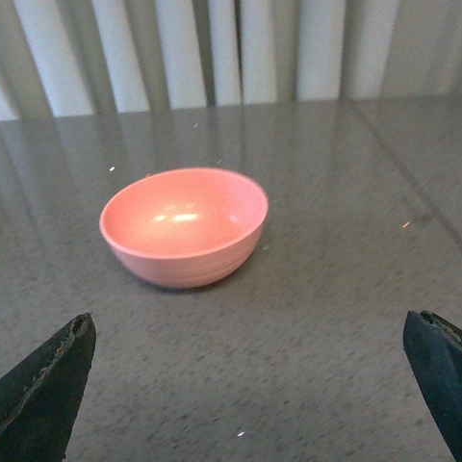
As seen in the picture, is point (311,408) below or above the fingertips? Below
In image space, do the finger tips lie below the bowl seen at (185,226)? Yep
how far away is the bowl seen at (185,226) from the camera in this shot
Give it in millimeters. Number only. 380
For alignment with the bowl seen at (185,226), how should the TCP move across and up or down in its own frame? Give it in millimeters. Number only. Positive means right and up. (-31, -113)
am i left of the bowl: Nope
